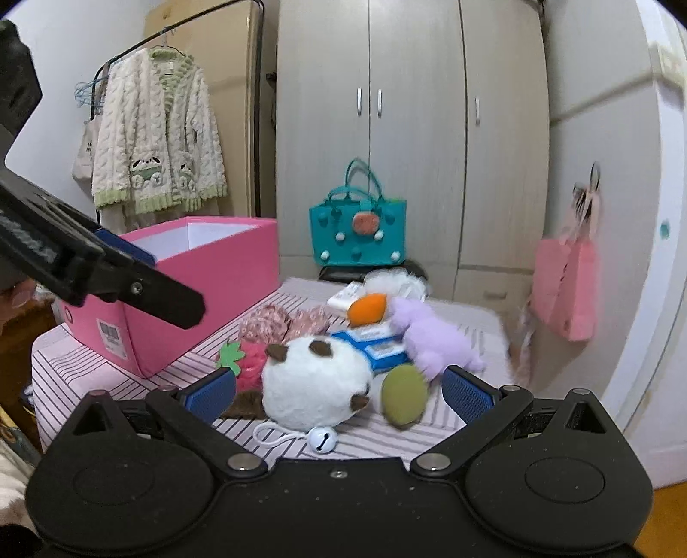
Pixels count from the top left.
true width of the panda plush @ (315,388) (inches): 3.1
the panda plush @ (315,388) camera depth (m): 0.207
